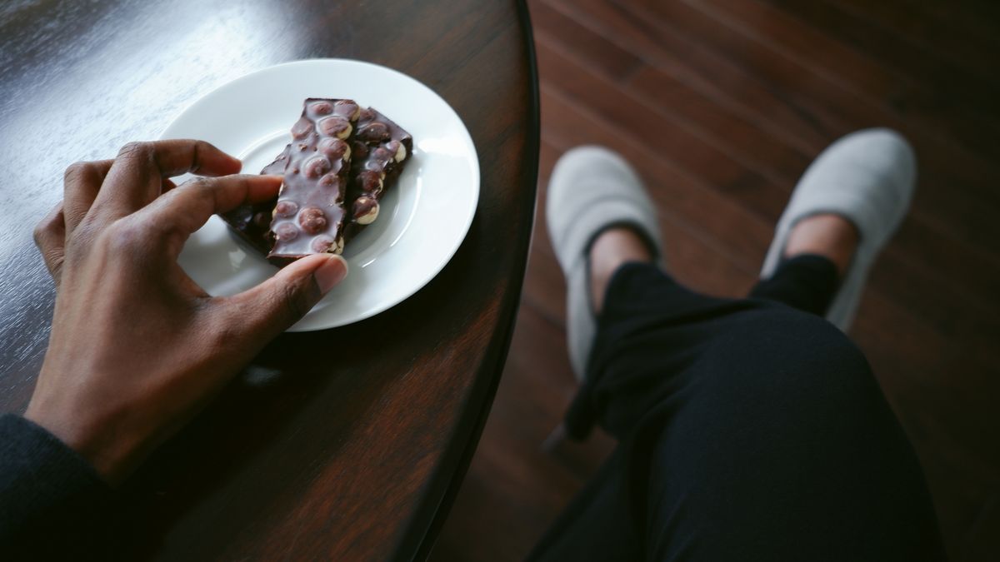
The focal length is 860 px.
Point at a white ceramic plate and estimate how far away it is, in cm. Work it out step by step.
Pixel: (402, 212)
Edge pixels: (168, 128), (471, 221)
Size in pixels = sqrt((471 - 168)^2 + (221 - 128)^2) = 317 px
True size: about 16.5 cm
Depth = focal length * true size / size in pixels = 860 * 16.5 / 317 = 44.8 cm
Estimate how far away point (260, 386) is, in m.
0.406
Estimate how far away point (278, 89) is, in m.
0.467
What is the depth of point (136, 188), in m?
0.405
